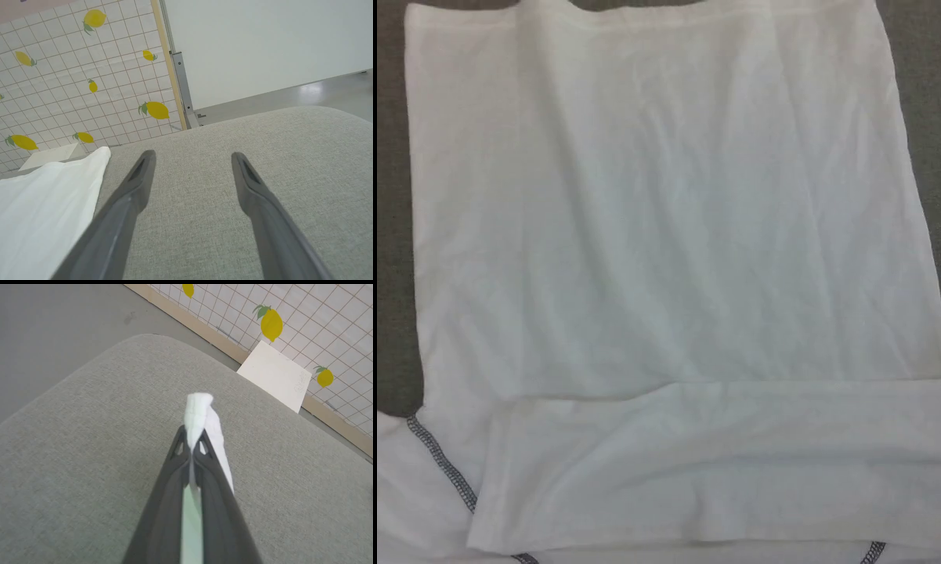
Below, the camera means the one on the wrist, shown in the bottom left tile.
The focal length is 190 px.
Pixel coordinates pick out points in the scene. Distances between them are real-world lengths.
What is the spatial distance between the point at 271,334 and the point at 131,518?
0.72 meters

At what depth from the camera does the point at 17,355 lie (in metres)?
0.62

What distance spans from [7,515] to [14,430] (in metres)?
0.07

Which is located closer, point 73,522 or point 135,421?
point 73,522

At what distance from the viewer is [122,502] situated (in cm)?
15.9

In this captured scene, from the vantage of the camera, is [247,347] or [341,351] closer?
[341,351]

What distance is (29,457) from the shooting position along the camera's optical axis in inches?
6.28

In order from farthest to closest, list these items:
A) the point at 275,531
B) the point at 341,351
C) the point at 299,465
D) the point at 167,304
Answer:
the point at 167,304, the point at 341,351, the point at 299,465, the point at 275,531

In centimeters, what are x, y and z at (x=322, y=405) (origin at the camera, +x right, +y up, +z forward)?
(51.7, 7.0, 71.9)

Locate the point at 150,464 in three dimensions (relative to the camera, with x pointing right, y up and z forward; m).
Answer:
(-0.034, -0.037, 0.180)

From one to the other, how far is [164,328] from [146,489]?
81.5 centimetres

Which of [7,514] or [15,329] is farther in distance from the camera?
[15,329]

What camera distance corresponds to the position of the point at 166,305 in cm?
81.3

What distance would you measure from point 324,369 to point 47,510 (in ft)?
2.59

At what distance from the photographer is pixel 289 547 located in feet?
0.55

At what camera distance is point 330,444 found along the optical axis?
252 millimetres

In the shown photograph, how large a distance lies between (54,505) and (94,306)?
37.68 inches

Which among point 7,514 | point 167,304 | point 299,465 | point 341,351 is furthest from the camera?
point 167,304

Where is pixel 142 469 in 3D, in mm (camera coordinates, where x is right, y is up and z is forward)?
(-41, -41, 176)

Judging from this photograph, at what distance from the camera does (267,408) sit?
0.26 m

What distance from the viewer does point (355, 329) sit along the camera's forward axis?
50.8cm

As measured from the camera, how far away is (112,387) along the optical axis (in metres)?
0.22

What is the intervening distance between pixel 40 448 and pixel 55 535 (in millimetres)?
74
